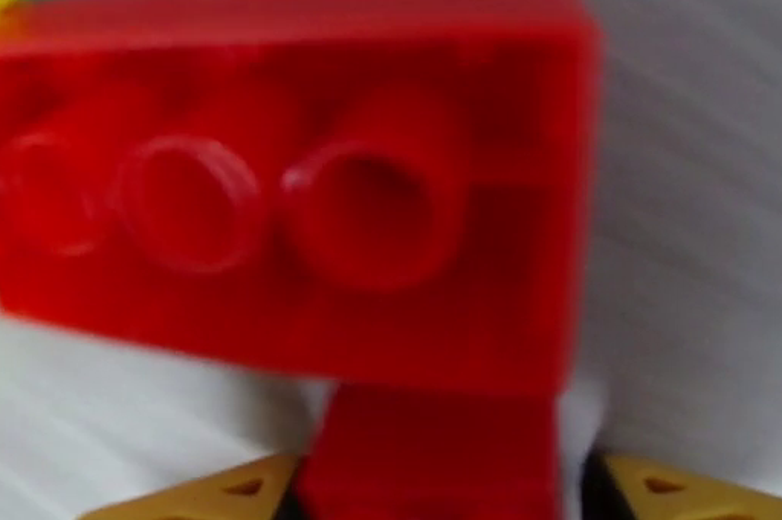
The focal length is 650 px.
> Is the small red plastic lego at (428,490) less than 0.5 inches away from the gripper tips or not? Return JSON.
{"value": false}
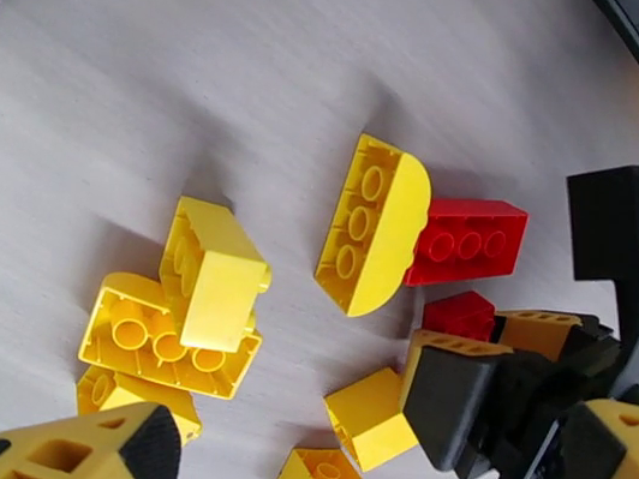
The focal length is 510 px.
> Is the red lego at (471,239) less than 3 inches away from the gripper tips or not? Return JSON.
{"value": false}
